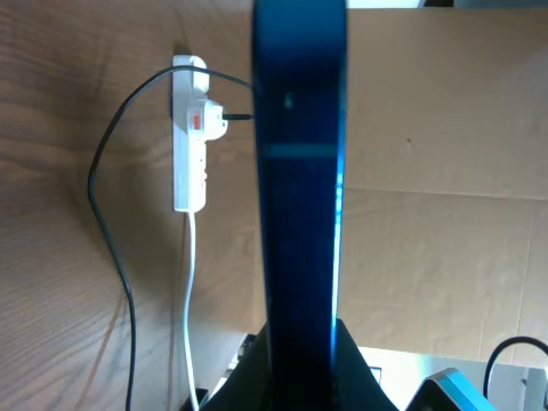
How far back from the lens is the phone at pixel (298, 171) in centimeters? Leave out the unit.
5.3

Find which of point (210, 90) and the socket at pixel (188, 148) lies farther from the camera.
point (210, 90)

closer one? point (442, 41) / point (17, 392)
point (17, 392)

I need to know: is point (363, 69) over 40 cm from the camera? (Y/N)
Y.

I'd like the distance from the camera to point (32, 98). (in centimeters) Leave out the unit.
29.2

How far is point (127, 236) from me, looking through this camera in centimeters? Leave out the unit.
42.5

Measure how far the socket at pixel (188, 148) and point (17, 392) are from each other. (in centimeters) Leave out the unit.
31.1

